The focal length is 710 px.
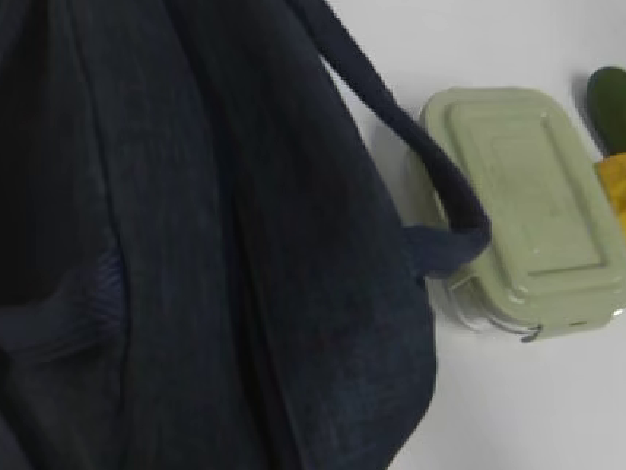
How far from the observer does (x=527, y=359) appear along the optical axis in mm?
383

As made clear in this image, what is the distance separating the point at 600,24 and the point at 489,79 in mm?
96

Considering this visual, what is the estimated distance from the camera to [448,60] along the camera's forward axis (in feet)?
1.439

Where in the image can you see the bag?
[162, 275]

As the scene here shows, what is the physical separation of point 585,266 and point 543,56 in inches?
6.50

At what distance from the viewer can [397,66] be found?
1.412ft

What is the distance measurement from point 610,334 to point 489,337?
0.245ft

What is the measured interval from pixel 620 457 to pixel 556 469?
0.039 metres

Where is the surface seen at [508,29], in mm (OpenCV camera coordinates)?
(124, -130, 455)

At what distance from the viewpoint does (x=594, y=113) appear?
0.447 metres

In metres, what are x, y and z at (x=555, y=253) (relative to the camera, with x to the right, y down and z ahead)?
(0.119, 0.009, 0.352)

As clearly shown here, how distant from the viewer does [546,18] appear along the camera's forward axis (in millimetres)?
464

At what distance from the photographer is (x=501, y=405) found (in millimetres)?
374

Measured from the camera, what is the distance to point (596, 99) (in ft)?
1.459

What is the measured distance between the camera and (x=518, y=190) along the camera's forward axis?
35.8 centimetres
